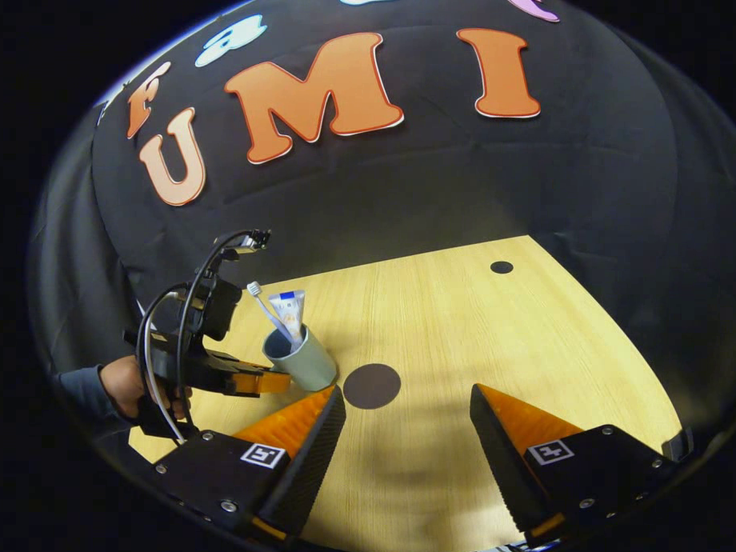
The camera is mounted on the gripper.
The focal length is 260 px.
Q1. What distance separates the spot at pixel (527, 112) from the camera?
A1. Maybe 346 mm.

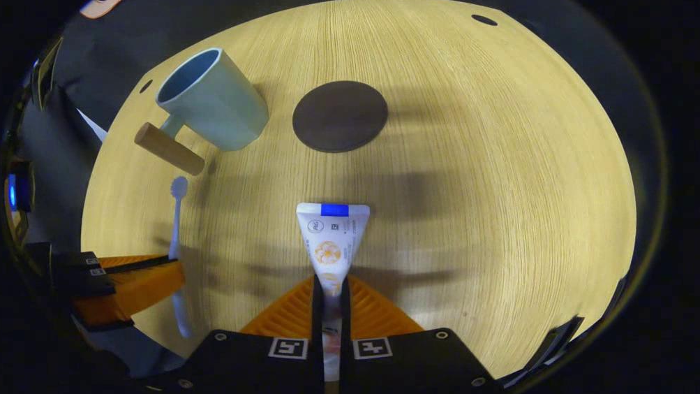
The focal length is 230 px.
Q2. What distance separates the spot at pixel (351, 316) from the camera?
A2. Maybe 97 mm.

